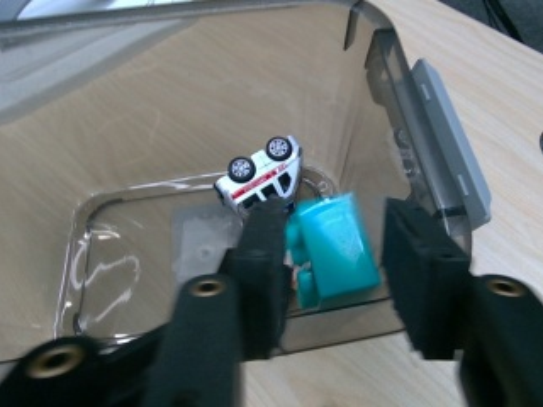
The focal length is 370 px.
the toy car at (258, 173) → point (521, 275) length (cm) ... 18.9
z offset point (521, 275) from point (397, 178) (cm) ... 7.4
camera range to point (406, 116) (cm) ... 14.5
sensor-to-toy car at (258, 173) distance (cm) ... 23.4
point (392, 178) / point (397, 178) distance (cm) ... 0.7
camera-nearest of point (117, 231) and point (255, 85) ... point (255, 85)
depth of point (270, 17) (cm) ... 18.8
